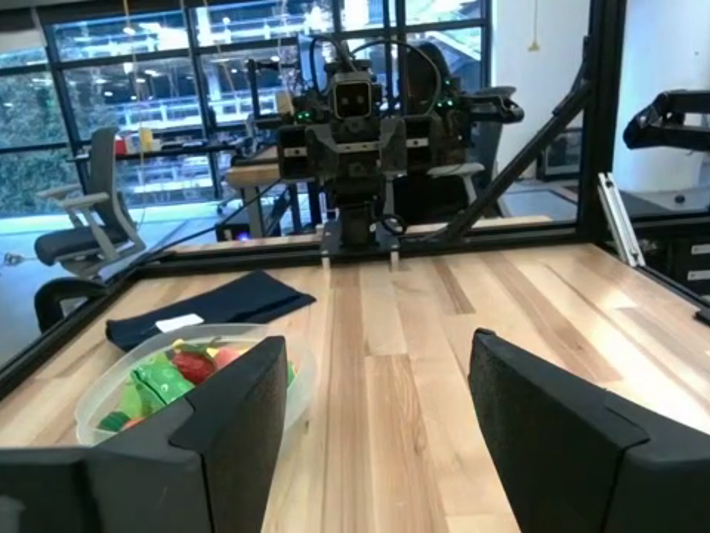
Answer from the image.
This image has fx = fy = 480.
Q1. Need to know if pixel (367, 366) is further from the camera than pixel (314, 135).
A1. no

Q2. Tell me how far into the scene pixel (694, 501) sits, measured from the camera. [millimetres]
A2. 48

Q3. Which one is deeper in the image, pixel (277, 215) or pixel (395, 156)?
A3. pixel (277, 215)

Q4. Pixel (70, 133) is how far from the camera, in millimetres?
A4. 4011

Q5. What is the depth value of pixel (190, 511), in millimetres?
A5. 53

